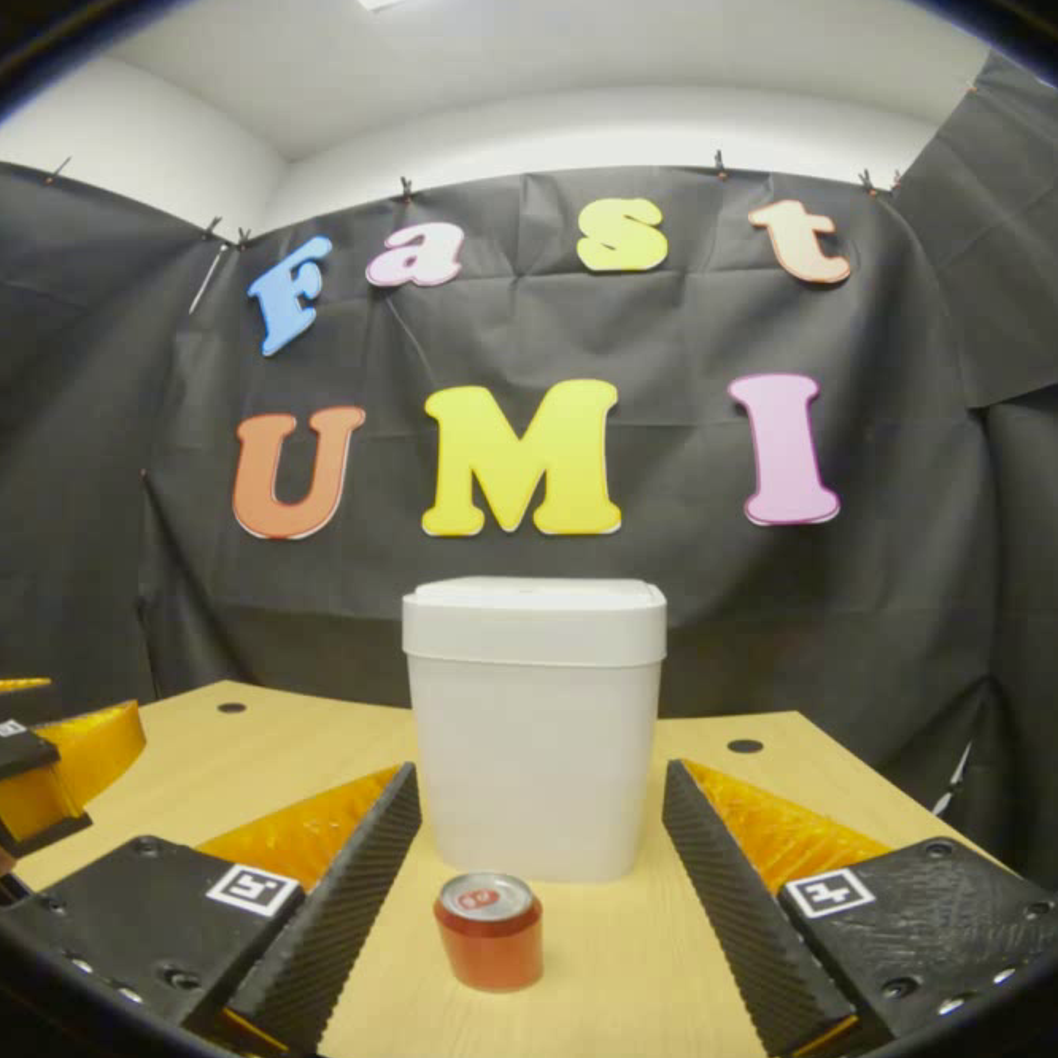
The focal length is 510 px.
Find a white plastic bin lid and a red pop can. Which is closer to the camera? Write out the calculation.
White plastic bin lid: pixel (485, 617), depth ≈ 36.4 cm
Red pop can: pixel (491, 915), depth ≈ 24.1 cm
Compare the depths: 24.1 < 36.4
Answer: red pop can
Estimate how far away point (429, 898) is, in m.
0.34
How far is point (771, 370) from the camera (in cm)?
80.4
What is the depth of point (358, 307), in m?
0.95
